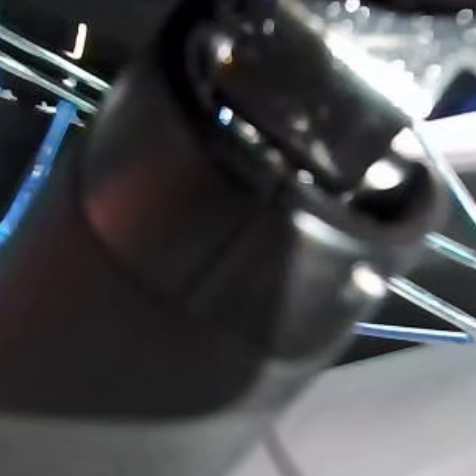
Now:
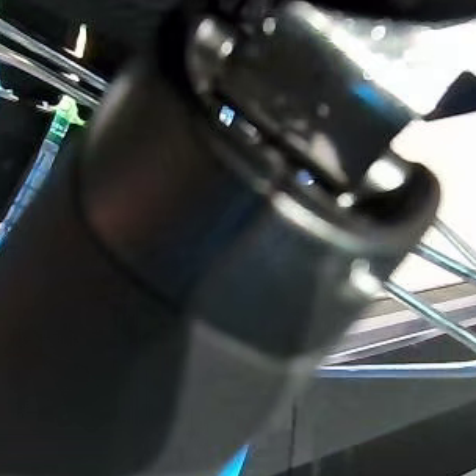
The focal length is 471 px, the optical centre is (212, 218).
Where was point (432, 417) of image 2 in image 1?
[423, 267]
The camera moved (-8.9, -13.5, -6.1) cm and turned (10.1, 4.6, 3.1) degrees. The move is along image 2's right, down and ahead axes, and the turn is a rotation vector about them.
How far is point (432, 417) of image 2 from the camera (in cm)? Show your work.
Match in image 1: (423, 267)
Lens distortion: small
Corrected for the turn = (423, 267) rotated by (-10.1, -4.6, -3.1) degrees = (389, 340)
Parallax in y = 340 - 417 = -77 px
Pixels from centre = 340 - 218 = 122 px
Depth = (focal length * move down - pixels from centre * move ahead) / parallax = (471 * (-13.5) - 122 * (-6.1)) / (-77) = (-6358.5 - (-744.2)) / (-77) = -5614.3 / (-77) = 72.9 cm
